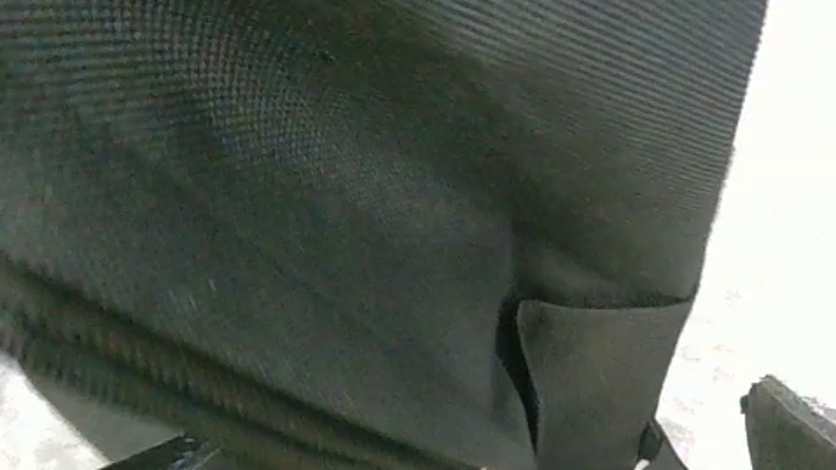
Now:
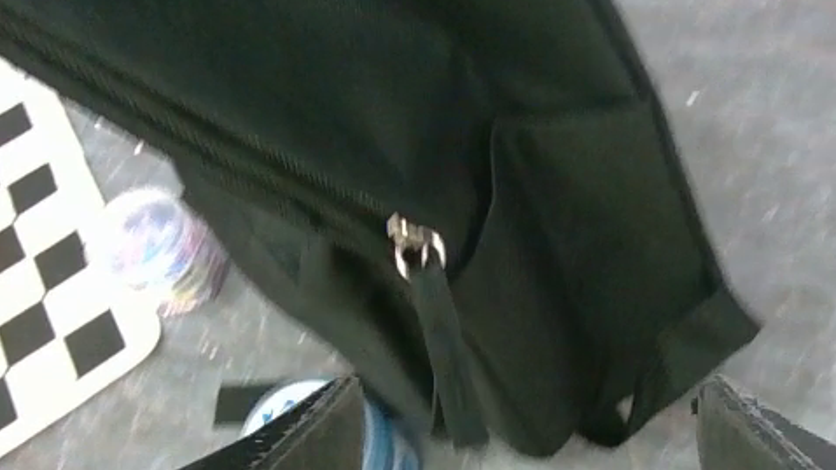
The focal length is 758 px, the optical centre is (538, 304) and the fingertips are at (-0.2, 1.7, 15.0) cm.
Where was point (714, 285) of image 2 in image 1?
[651, 447]
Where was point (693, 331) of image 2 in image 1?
out of view
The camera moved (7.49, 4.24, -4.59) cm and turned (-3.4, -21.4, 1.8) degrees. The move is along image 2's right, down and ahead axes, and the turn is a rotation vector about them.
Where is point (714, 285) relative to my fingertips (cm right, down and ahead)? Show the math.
Same point in image 1: (651, 447)
Lens distortion: small
Without the rotation = (651, 447) rotated by (3.4, 21.4, -1.8) degrees = (975, 408)
Shift in x = 975 − 714 = 261 px
Pixels from centre = 975 − 538 = 437 px
Depth = (focal length × move right − pixels from centre × move ahead) ÷ shift = (758 × 7.49 − 437 × (-4.59)) ÷ 261 = (5677.42 − (-2005.83)) ÷ 261 = 7683.25 ÷ 261 = 29.4 cm
Right of the camera = (x − centre x) × depth ÷ focal length = (714 − 538) × 29.4 ÷ 758 = 6.8 cm
Down from the camera = (y − centre y) × depth ÷ focal length = (285 − 304) × 29.4 ÷ 758 = -0.7 cm
Offset = (right, down, depth) − fingertips = (6.8, -0.7, 29.4) − (-0.2, 1.7, 15.0) = (7.0, -2.4, 14.4) cm
Between the fingers? no
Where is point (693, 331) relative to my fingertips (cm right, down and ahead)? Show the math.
Same point in image 1: out of view, so can't triangulate
Estimated depth ≈ 29.7 cm
Right of the camera = (x − centre x) × depth ÷ focal length = (693 − 538) × 29.7 ÷ 758 = 6.1 cm
Down from the camera = (y − centre y) × depth ÷ focal length = (331 − 304) × 29.7 ÷ 758 = 1.1 cm
Offset = (right, down, depth) − fingertips = (6.1, 1.1, 29.7) − (-0.2, 1.7, 15.0) = (6.3, -0.6, 14.7) cm
Between the fingers? no
